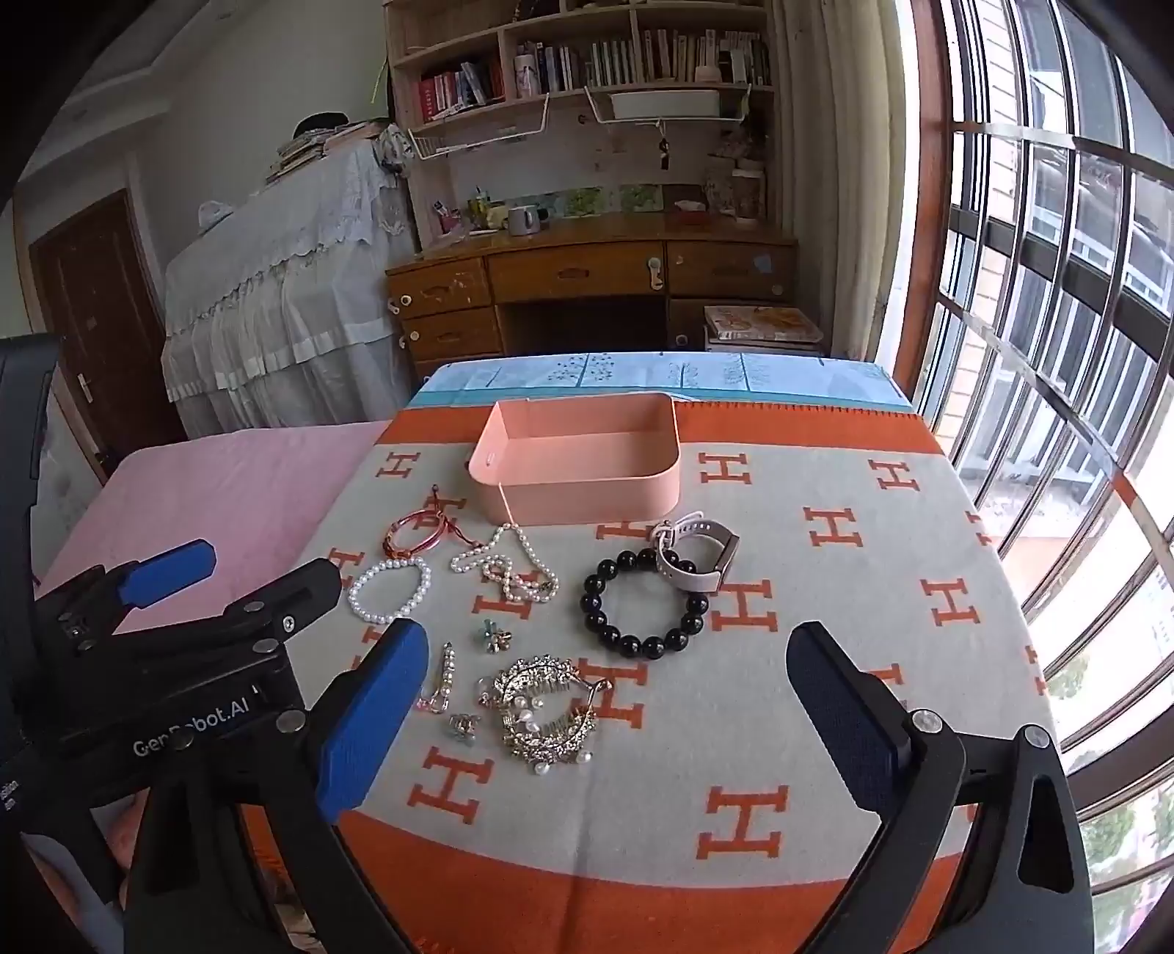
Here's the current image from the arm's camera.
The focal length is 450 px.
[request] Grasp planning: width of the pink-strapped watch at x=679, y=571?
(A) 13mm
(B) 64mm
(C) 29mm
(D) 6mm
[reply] B
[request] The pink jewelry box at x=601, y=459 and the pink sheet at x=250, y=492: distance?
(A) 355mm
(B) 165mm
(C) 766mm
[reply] C
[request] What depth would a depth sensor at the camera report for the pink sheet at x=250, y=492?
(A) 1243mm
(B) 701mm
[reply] B
